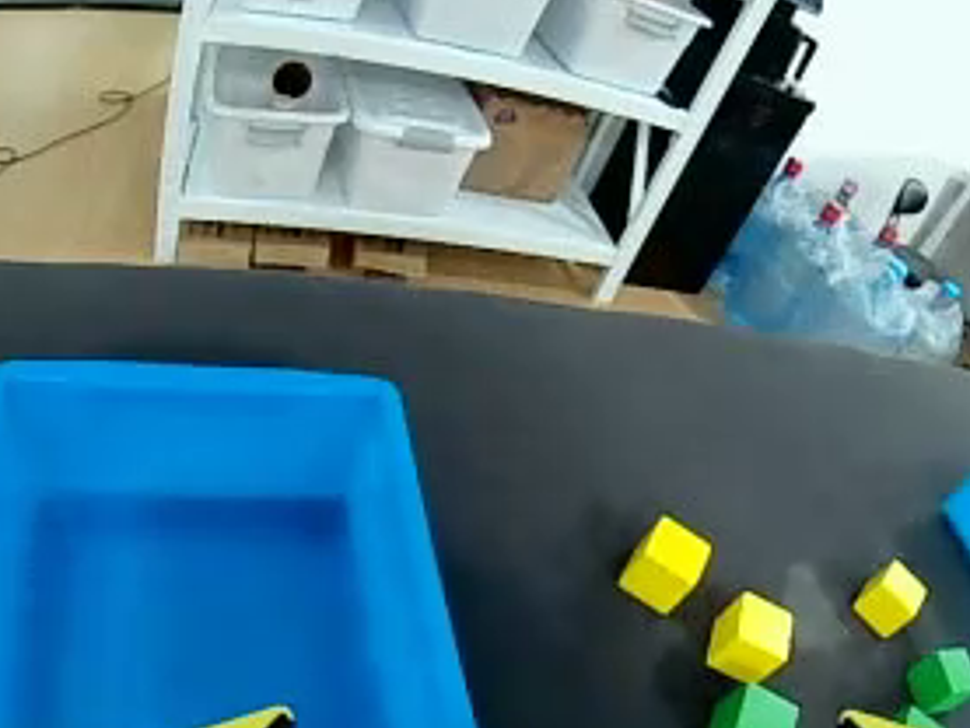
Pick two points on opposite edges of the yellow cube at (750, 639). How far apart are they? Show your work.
Actual size ≈ 4.1 cm
Opposite edges: (732, 678), (769, 603)
Size in the image = sqrt((769 - 732)^2 + (678 - 603)^2) = 84 px
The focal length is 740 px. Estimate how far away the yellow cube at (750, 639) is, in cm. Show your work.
Depth = focal length * actual size / size in the image = 740 * 4.1 / 84 = 36.1 cm
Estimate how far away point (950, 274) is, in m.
2.842
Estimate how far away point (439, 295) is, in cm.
46.4
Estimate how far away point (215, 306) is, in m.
0.380
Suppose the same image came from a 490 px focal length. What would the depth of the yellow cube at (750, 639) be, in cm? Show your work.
Depth = focal length * actual size / size in the image = 490 * 4.1 / 84 = 23.9 cm
